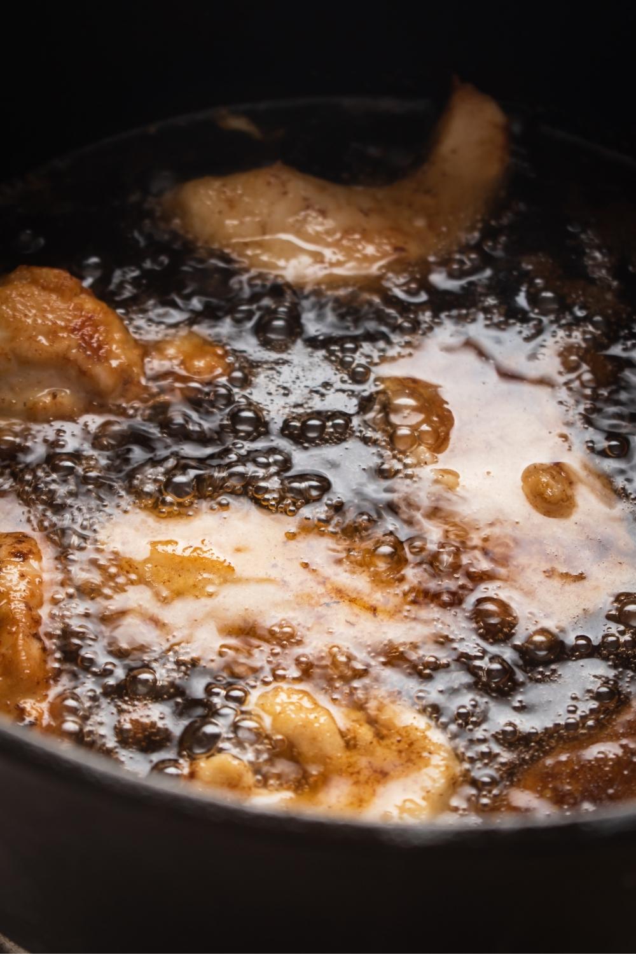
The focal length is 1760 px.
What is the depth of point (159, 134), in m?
0.54
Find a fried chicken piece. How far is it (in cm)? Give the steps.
Pixel: (353, 213)
Edge pixels: (194, 238), (505, 170)
Span in the image = √((505 - 194)² + (238 - 170)²) = 318 px
True span ≈ 9.0 cm
Depth = focal length × true span / span in the image = 1760 × 9.0 / 318 = 49.8 cm
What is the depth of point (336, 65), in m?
0.54
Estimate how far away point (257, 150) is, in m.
0.54
